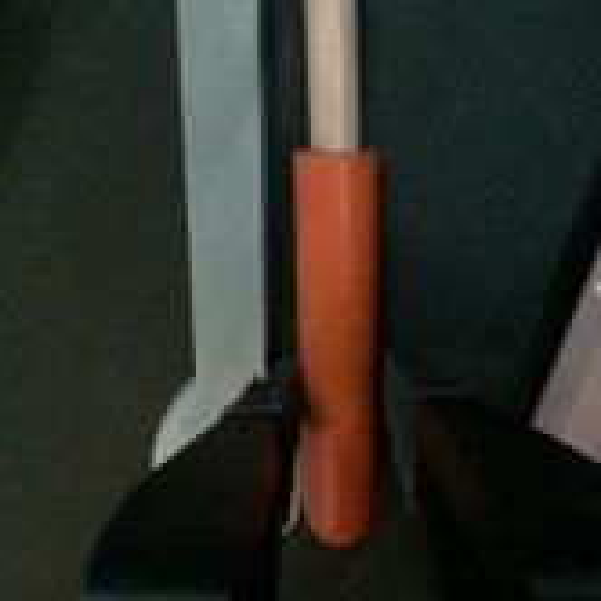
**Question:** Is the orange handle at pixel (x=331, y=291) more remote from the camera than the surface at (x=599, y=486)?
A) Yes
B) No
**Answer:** A

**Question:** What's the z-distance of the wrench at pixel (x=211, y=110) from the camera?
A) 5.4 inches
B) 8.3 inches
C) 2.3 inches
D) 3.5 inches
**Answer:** A

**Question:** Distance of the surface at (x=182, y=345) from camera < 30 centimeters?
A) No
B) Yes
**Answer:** B

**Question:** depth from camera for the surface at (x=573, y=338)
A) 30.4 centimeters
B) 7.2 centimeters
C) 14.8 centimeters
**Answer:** C

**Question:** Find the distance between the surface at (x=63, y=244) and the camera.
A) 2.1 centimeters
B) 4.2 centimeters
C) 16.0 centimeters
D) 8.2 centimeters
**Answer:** C

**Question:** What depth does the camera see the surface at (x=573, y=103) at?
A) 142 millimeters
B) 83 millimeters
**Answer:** A

